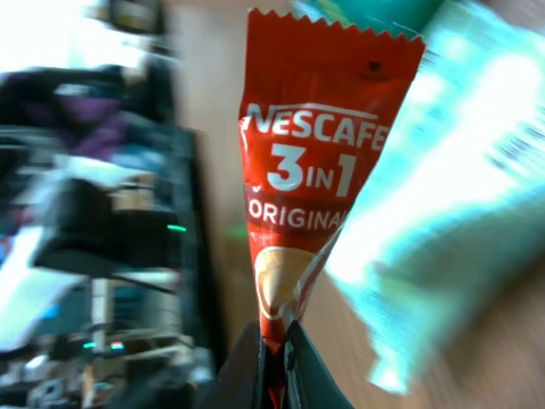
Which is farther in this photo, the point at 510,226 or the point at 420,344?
the point at 420,344

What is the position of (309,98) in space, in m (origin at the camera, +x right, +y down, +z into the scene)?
(0.006, -0.018, 0.063)

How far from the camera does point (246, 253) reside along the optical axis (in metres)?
0.32

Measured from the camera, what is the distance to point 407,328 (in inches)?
4.91

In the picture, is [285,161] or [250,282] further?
[250,282]

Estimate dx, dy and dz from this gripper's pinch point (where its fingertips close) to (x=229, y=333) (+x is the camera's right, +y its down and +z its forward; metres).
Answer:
(-0.040, 0.084, 0.245)

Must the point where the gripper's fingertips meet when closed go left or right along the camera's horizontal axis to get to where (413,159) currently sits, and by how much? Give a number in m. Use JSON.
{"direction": "right", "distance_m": 0.045}

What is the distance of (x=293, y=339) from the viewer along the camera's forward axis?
7.7cm

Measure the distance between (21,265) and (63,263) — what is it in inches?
1.81

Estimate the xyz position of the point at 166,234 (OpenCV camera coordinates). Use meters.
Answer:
(-0.109, 0.031, 0.379)

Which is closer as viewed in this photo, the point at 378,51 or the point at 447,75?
the point at 378,51

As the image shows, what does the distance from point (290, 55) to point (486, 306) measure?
0.395 feet

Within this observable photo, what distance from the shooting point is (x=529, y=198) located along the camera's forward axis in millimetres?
95

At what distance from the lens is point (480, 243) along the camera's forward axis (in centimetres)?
10.7

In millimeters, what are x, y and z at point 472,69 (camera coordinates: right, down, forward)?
(60, -40, 109)

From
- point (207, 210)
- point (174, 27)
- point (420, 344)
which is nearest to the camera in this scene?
point (420, 344)

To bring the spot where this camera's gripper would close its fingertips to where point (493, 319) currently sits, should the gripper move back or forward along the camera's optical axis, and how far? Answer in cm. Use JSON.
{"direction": "forward", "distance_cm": 3.5}

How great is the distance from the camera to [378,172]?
131 millimetres

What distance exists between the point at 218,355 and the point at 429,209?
28.3cm

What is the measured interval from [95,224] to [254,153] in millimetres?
311

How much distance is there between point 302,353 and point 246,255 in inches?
9.88

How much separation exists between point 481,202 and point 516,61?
0.128ft

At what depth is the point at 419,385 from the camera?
156 mm

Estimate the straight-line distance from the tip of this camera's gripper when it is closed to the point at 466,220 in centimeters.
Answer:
6.3

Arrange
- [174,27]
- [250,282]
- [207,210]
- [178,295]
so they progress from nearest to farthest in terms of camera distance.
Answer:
[250,282] < [178,295] < [207,210] < [174,27]

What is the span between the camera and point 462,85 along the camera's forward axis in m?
0.11

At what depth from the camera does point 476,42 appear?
0.11m
